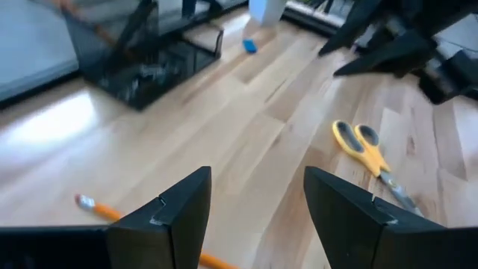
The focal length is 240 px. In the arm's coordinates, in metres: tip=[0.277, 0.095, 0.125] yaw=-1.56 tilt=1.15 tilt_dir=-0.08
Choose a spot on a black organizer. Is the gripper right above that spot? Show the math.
Black organizer: at (138, 58)
Spot straight below the gripper: below the picture
Offset right in the picture ≈ -0.142 m
Offset up in the picture ≈ 0.265 m
Picture right, in the arm's axes = (cos(yaw), sin(yaw)) = (cos(-1.56), sin(-1.56)) = (0.011, -1.000)
Picture up, in the arm's axes = (-sin(yaw), cos(yaw)) = (1.000, 0.011)
Move = offset right × picture right + offset up × picture up = -0.142 × (0.011, -1.000) + 0.265 × (1.000, 0.011) = (0.263, 0.145) m
Goal = tip + move = (0.277, 0.095) + (0.263, 0.145) = (0.540, 0.240) m
Length of the move = √(0.263² + 0.145²) = 0.300 m
Lined up (within 0.02 m)? 0.300 ≥ 0.02, so no
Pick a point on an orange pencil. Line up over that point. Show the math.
Orange pencil: at (105, 211)
Spot straight below the gripper: below the picture
Offset right in the picture ≈ -0.113 m
Offset up in the picture ≈ 0.046 m
Picture right, in the arm's axes = (cos(yaw), sin(yaw)) = (cos(-1.56), sin(-1.56)) = (0.011, -1.000)
Picture up, in the arm's axes = (-sin(yaw), cos(yaw)) = (1.000, 0.011)
Move = offset right × picture right + offset up × picture up = -0.113 × (0.011, -1.000) + 0.046 × (1.000, 0.011) = (0.045, 0.114) m
Goal = tip + move = (0.277, 0.095) + (0.045, 0.114) = (0.322, 0.209) m
Length of the move = √(0.045² + 0.114²) = 0.123 m
Lined up to begin with (within 0.02 m)? 0.123 ≥ 0.02, so no
